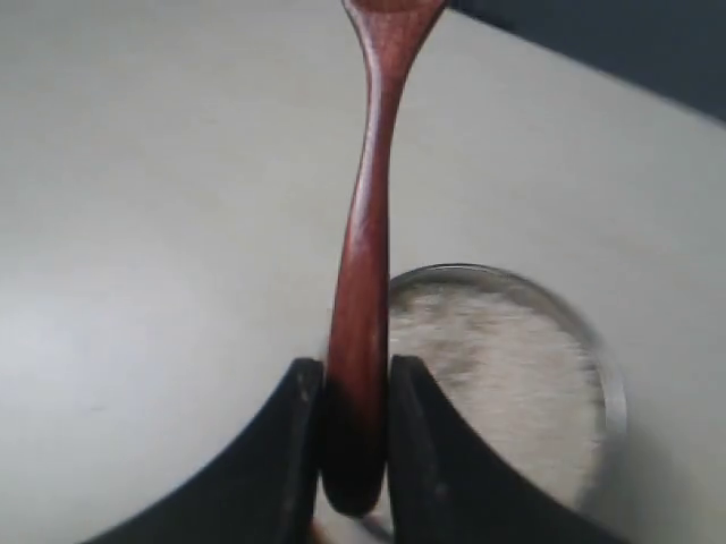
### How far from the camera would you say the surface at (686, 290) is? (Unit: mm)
Along the camera's viewing axis, the surface at (686, 290) is 371mm out.

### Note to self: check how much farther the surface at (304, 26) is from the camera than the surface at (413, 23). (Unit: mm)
The distance from the camera to the surface at (304, 26) minus the distance to the surface at (413, 23) comes out to 413mm.

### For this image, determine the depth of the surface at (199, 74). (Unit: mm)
The surface at (199, 74) appears at a camera distance of 511mm.

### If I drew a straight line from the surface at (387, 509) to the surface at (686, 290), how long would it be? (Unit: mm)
The direct distance between the surface at (387, 509) and the surface at (686, 290) works out to 260mm.

